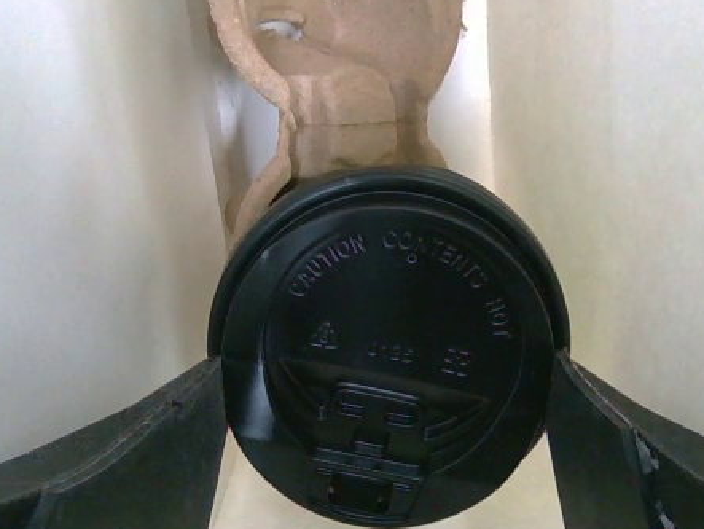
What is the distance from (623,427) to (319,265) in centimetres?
7.1

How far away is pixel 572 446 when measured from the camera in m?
0.121

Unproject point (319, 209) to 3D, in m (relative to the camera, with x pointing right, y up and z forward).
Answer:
(-0.007, 0.012, 0.137)

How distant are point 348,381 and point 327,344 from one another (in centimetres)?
1.0

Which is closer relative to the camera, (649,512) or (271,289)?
(649,512)

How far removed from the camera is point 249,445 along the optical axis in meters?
0.150

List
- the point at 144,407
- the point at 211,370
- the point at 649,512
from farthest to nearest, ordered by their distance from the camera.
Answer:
1. the point at 211,370
2. the point at 144,407
3. the point at 649,512

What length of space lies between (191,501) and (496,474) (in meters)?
0.073

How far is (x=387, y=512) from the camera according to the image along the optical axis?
0.505 ft

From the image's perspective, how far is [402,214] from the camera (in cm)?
13.3

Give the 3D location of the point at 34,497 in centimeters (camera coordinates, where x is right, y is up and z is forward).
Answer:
(-3.5, -2.6, 7.0)

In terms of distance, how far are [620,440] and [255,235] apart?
0.085 m

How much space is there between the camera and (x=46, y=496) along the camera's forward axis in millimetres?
72

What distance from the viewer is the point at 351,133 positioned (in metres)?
0.206

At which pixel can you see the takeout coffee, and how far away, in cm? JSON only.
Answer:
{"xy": [391, 346], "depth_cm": 14.3}

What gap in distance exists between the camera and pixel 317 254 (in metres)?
0.138

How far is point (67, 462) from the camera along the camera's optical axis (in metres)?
0.087

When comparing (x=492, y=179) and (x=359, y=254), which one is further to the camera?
(x=492, y=179)
